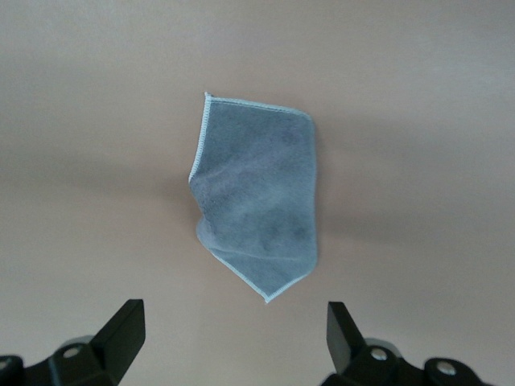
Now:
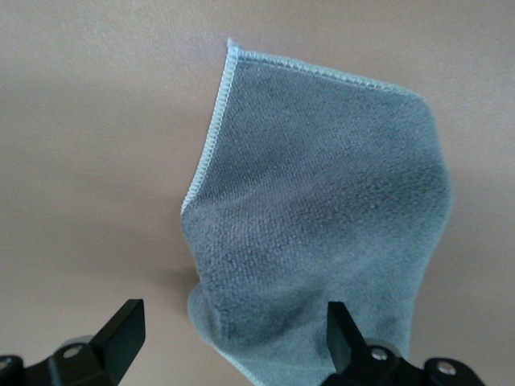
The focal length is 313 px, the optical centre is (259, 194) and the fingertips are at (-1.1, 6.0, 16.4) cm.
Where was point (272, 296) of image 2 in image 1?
[233, 215]
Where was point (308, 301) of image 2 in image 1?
[253, 220]
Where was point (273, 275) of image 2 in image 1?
[231, 205]
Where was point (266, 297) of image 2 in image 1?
[230, 216]
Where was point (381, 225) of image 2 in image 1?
[279, 181]
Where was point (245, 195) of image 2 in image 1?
[220, 170]
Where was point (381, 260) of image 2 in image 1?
[286, 198]
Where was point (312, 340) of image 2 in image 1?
[259, 241]
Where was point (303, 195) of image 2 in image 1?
[246, 169]
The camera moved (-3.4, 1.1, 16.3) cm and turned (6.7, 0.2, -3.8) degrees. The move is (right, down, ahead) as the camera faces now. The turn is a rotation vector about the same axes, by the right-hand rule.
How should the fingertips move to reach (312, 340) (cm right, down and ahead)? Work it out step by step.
Same point in image 1: (259, 241)
Lens distortion: small
Without the rotation = (259, 241) rotated by (-6.7, -0.2, 3.8) degrees = (253, 279)
Disparity in y = 279 - 340 = -61 px
Pixels from centre = 279 - 194 = 85 px
Depth = (focal length * move down - pixels from centre * move ahead) / disparity = (313 * 1.1 - 85 * 16.3) / (-61) = (344.3 - 1385.5) / (-61) = -1041.2 / (-61) = 17.1 cm
Right of the camera = (x - centre x) * depth / focal length = (312 - 259) * 17.1 / 313 = 2.9 cm
Down from the camera = (y - centre y) * depth / focal length = (340 - 194) * 17.1 / 313 = 8.0 cm
From the fingertips = (right, down, depth) - fingertips = (2.9, 8.0, 17.1) - (-1.1, 6.0, 16.4) = (4.0, 2.0, 0.7) cm
Would closing now pinch that exact spot? no
